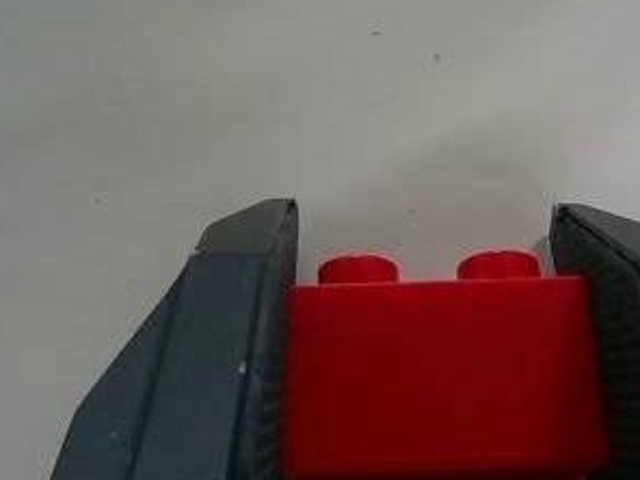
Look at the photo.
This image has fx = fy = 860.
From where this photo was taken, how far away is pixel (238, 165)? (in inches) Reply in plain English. Its depth is about 4.3 in.
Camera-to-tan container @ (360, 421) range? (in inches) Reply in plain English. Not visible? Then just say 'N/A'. N/A
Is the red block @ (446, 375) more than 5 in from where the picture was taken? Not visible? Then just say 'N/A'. No.
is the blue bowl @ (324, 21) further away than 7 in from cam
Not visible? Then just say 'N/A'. N/A
